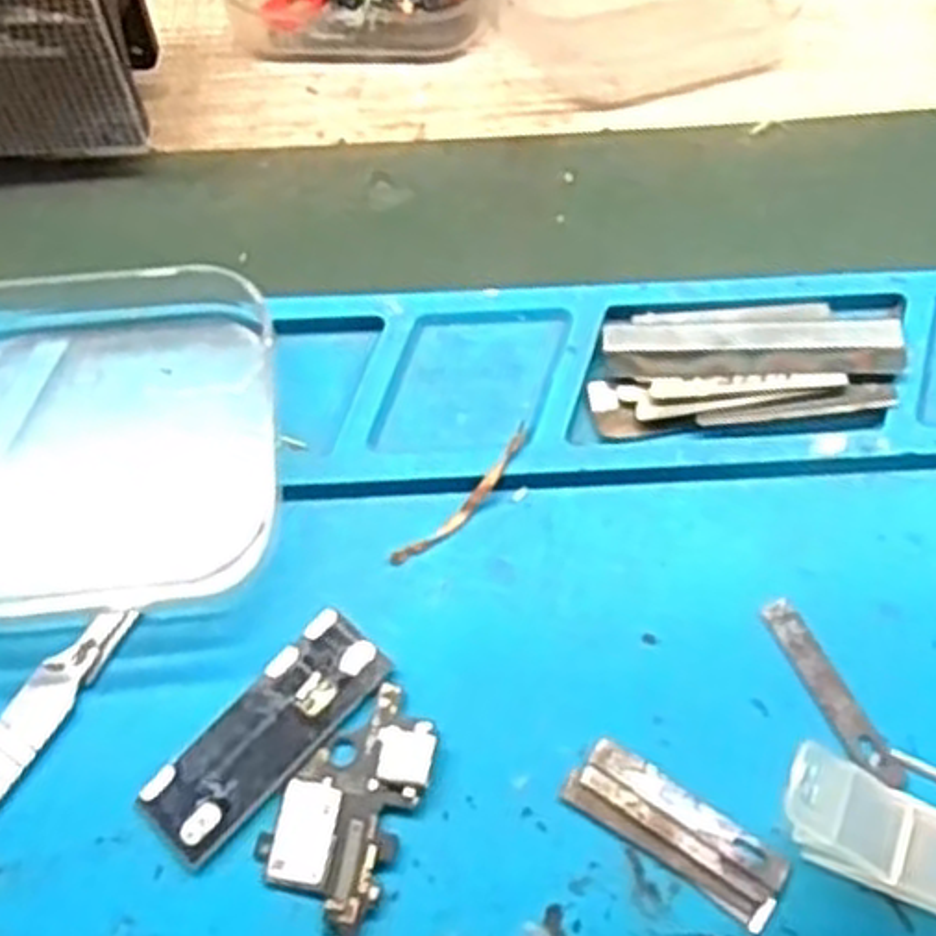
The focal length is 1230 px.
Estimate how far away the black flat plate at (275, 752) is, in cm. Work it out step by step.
Edge pixels: (163, 840), (367, 637)
Physical size ≈ 4.7 cm
Size in pixels = √((367 - 163)² + (840 - 637)²) = 288 px
Depth = focal length × physical size / size in pixels = 1230 × 4.7 / 288 = 20.1 cm
